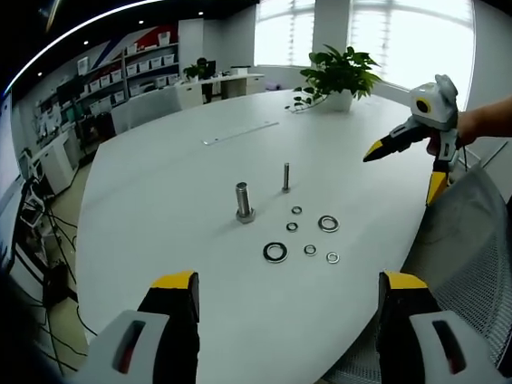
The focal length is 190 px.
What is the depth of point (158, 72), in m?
2.916
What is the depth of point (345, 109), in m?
0.926
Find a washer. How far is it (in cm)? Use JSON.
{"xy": [269, 259], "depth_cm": 26.2}
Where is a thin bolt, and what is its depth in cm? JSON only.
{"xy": [285, 178], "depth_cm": 36.4}
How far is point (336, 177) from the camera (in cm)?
43.0
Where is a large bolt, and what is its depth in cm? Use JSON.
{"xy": [246, 214], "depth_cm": 30.7}
